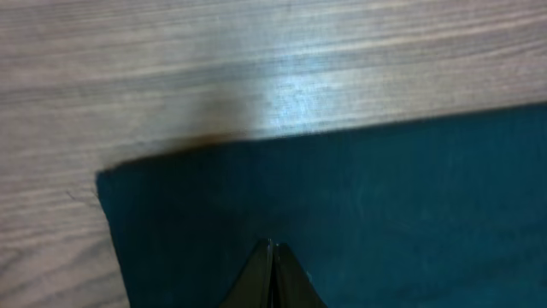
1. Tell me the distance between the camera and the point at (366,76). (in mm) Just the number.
169
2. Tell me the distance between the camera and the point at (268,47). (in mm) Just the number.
162
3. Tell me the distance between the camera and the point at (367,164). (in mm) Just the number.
175
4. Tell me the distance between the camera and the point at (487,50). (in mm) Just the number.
176
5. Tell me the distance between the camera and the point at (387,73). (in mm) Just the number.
171
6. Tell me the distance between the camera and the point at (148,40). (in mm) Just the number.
154
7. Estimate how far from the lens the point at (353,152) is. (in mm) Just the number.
174
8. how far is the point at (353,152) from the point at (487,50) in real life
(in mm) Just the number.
109
